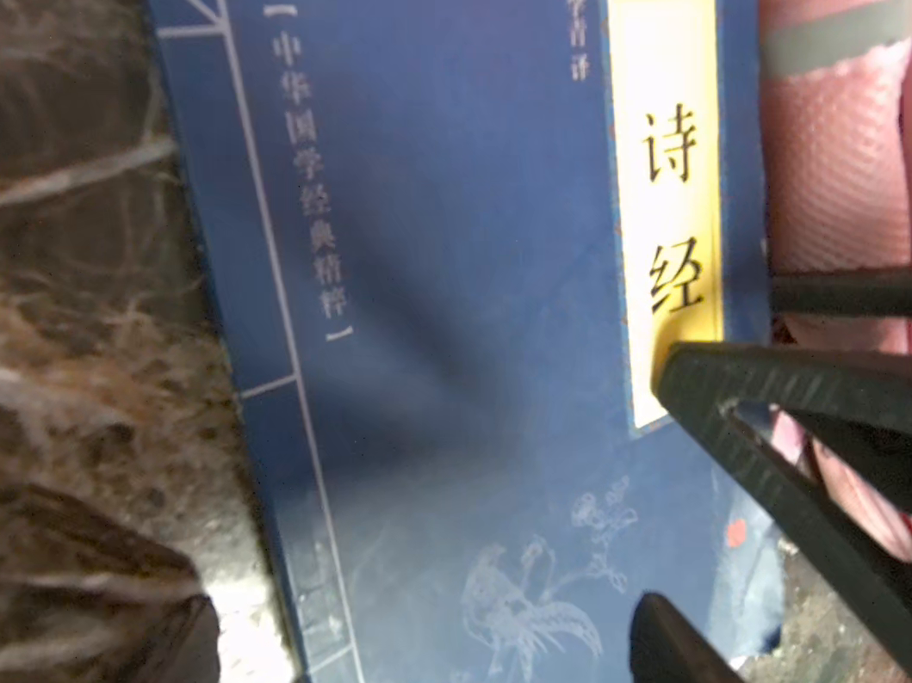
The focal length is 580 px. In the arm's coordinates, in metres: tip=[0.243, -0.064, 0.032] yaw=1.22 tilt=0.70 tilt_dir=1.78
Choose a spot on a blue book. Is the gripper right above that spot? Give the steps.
Blue book: pixel (461, 82)
Where the gripper would land: (358, 575)
Gap right in the picture ≈ 0.018 m
Gap up in the picture ≈ 0.084 m
Picture right, in the arm's axes = (cos(yaw), sin(yaw)) = (cos(1.22), sin(1.22)) = (0.344, 0.939)
Picture up, in the arm's axes = (-sin(yaw), cos(yaw)) = (-0.939, 0.344)
Move = gap right × picture right + gap up × picture up = 0.018 × (0.344, 0.939) + 0.084 × (-0.939, 0.344) = (-0.073, 0.046) m
Goal = tip + move = (0.243, -0.064) + (-0.073, 0.046) = (0.170, -0.018) m
Length of the move = √((-0.073)² + 0.046²) = 0.086 m
Lined up (within 0.02 m)? 0.086 ≥ 0.02, so no
